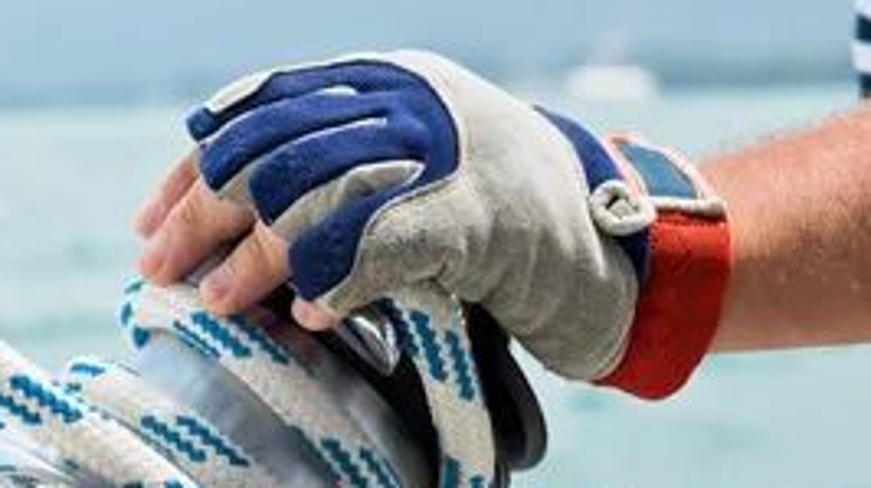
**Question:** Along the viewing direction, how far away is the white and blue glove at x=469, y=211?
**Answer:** I'd estimate 974mm.

